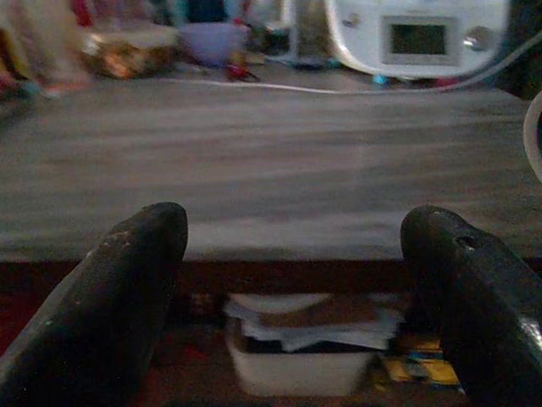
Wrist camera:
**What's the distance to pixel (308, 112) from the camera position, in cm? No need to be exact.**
43 cm or so.

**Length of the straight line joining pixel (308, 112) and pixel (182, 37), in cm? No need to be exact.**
Roughly 31 cm.

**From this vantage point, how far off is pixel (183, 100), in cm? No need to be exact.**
Approximately 47 cm.

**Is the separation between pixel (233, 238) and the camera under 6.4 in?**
no

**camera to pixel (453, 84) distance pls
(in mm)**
532 mm from the camera.

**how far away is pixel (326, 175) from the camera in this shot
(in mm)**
305 mm.

